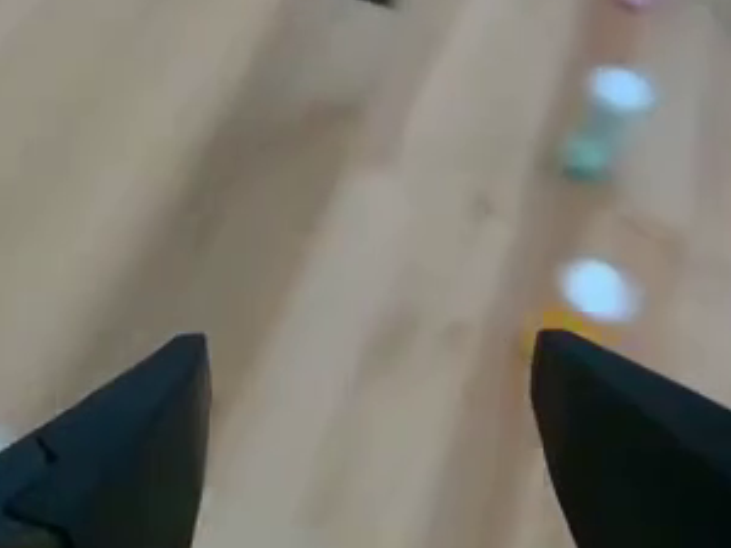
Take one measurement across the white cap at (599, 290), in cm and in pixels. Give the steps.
True size ≈ 3.1 cm
Edge pixels: (564, 273), (636, 309)
Apparent size = √((636 − 564)² + (309 − 273)²) = 80 px
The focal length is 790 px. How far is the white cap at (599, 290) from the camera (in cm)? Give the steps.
Depth = focal length × true size ÷ apparent size = 790 × 3.1 ÷ 80 = 30.6 cm
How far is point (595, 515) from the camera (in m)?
0.088
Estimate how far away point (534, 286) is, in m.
0.389
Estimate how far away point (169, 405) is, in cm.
8.4
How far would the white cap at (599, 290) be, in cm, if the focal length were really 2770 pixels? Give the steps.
Depth = focal length × true size ÷ apparent size = 2770 × 3.1 ÷ 80 = 107.3 cm
